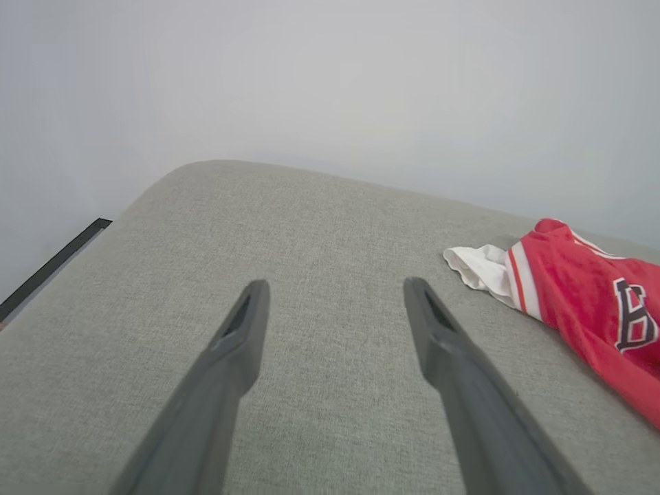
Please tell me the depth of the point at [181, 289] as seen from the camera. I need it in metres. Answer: approx. 0.273m
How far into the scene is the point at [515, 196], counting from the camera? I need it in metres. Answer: approx. 0.579m
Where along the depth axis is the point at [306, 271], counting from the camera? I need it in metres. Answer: approx. 0.295m
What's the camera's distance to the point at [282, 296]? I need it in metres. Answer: approx. 0.272m
